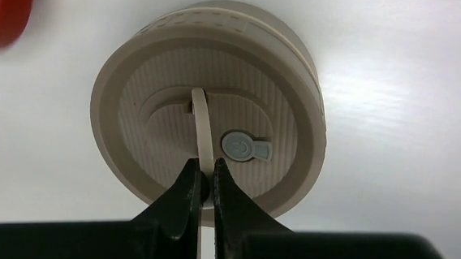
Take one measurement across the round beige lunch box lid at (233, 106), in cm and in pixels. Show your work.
Physical size ≈ 10.8 cm
Endpoints: (93, 91), (324, 117)
Size in pixels = √((324 - 93)² + (117 - 91)²) = 232 px
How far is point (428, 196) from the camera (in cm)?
20.4
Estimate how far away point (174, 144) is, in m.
0.157
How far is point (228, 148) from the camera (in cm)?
15.5
